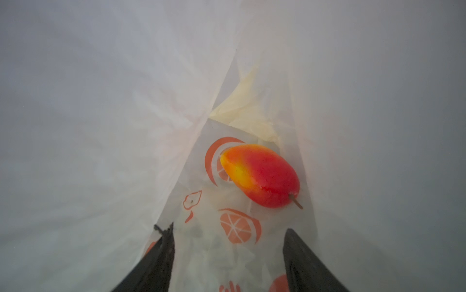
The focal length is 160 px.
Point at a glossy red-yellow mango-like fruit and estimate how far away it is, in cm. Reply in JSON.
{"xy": [267, 190], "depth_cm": 16.5}
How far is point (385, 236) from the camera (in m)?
0.120
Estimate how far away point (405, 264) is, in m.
0.109
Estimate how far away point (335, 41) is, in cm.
26.2
